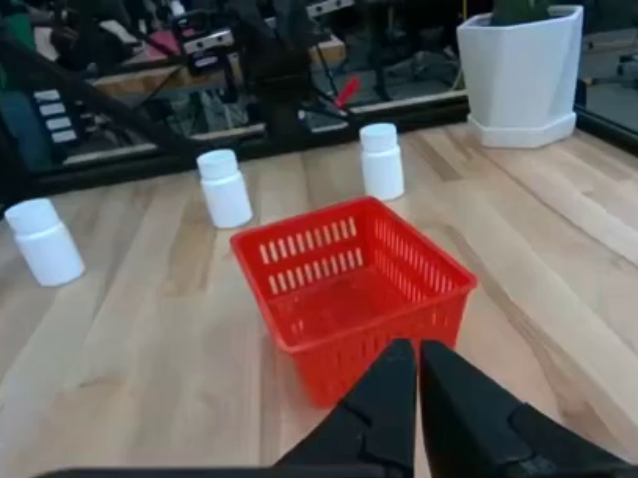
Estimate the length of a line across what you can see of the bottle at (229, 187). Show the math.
Physical span ≈ 4.1 cm
Opposite edges: (204, 194), (245, 184)
Span in pixels = sqrt((245 - 204)^2 + (194 - 184)^2) = 42 px
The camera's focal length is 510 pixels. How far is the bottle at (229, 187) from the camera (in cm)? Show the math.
Distance from the camera = focal length * physical span / span in pixels = 510 * 4.1 / 42 = 49.8 cm
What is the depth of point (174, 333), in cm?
37.1
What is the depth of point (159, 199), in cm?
60.7
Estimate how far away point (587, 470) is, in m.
0.040
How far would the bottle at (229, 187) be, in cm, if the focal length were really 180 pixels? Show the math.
Distance from the camera = focal length * physical span / span in pixels = 180 * 4.1 / 42 = 17.6 cm
